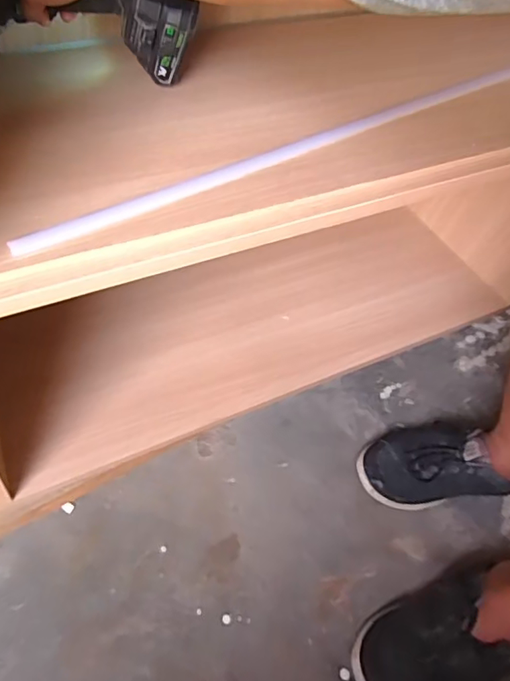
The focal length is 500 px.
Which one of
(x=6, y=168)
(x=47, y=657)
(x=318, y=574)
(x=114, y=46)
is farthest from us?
(x=318, y=574)

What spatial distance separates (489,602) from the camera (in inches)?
27.84

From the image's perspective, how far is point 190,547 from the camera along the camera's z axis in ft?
2.477

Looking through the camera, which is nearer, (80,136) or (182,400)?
(80,136)

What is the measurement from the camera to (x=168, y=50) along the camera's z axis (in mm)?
445

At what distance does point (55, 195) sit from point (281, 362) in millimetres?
503

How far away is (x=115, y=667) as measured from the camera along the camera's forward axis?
2.213 ft

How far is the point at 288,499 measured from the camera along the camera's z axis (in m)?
0.820

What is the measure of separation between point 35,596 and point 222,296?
487 mm

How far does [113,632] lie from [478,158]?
2.297ft

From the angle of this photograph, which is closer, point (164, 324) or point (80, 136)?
point (80, 136)

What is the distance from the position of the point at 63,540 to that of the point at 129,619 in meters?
0.126

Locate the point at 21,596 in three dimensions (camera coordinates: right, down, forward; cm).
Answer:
(-30.1, 31.1, 67.9)

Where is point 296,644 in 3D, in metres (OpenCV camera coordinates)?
(0.040, 0.357, 0.731)

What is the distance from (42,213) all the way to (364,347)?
61.7 centimetres

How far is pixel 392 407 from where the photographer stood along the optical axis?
930 millimetres

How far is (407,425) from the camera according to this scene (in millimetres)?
917

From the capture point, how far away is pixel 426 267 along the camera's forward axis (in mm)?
992

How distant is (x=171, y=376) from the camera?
771 millimetres

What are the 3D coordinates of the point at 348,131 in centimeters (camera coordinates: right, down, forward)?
(9.9, -22.7, 51.9)

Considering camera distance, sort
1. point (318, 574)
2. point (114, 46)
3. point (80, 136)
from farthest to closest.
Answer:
1. point (318, 574)
2. point (114, 46)
3. point (80, 136)

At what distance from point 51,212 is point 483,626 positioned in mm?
676

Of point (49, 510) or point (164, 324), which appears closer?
point (49, 510)
